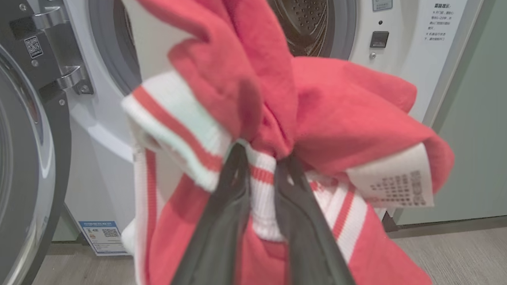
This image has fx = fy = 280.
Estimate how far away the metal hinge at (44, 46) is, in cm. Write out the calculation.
Real span ≈ 5.9 cm
Edges: (27, 52), (75, 36)
Apparent span = √((75 - 27)² + (52 - 36)²) = 51 px
Distance from the camera = focal length × real span / apparent span = 280 × 5.9 / 51 = 32.4 cm
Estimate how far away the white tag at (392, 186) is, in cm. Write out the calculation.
Real span ≈ 2.5 cm
Edges: (363, 197), (430, 173)
Apparent span = √((430 - 363)² + (197 - 173)²) = 71 px
Distance from the camera = focal length × real span / apparent span = 280 × 2.5 / 71 = 9.9 cm
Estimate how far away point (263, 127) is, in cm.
8.5
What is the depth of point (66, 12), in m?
0.321
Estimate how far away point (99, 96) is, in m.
0.390
